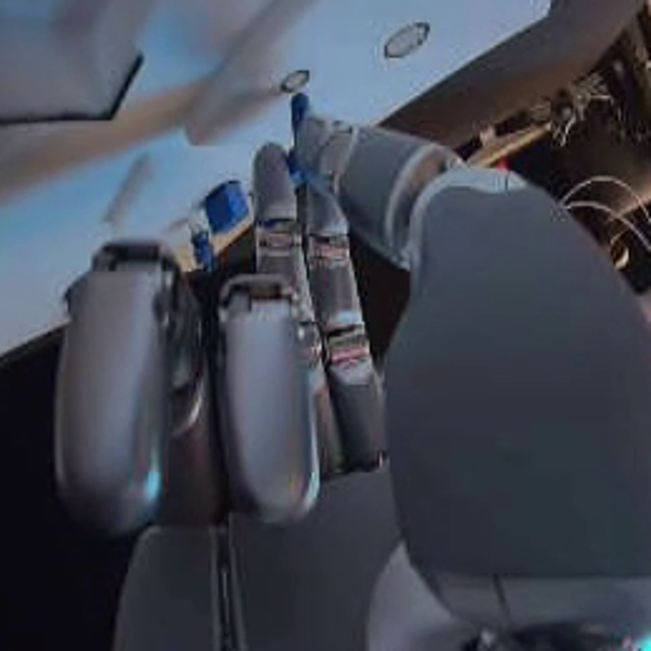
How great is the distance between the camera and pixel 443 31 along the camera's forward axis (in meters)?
0.135

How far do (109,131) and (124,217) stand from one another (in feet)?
0.234

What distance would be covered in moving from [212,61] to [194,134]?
39 millimetres

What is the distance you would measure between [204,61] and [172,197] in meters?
0.092

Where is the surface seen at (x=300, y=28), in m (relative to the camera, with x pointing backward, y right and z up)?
(-0.093, -0.012, 0.076)

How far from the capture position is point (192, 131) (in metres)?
0.125

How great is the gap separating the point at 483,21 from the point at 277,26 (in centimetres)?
12.6

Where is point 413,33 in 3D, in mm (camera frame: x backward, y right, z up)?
(-124, 35, 104)

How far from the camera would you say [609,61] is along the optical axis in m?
0.345

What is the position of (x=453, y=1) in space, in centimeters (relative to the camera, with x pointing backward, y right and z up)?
(-11.2, 5.1, 11.4)

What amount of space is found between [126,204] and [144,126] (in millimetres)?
56

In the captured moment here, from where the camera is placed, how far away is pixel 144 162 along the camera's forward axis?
127 mm

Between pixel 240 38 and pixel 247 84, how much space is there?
0.075 feet

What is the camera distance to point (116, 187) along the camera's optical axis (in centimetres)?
13.1

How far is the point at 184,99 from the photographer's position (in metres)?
0.103

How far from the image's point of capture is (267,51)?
98 millimetres

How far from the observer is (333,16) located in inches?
3.68

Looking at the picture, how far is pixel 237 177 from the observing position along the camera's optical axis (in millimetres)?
187
